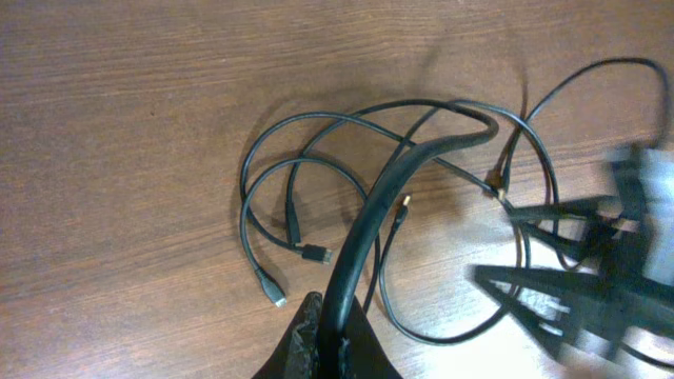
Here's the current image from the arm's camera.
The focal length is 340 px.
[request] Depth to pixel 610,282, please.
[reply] The camera is 21.0 centimeters from pixel 610,282.
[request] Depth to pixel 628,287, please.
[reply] The camera is 20.5 centimeters from pixel 628,287.
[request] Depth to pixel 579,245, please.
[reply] The camera is 30.2 centimeters from pixel 579,245.
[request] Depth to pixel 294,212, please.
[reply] The camera is 35.0 centimeters from pixel 294,212.
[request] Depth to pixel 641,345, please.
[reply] The camera is 43.5 centimeters from pixel 641,345.
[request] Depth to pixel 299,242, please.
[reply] The camera is 34.9 centimeters from pixel 299,242.
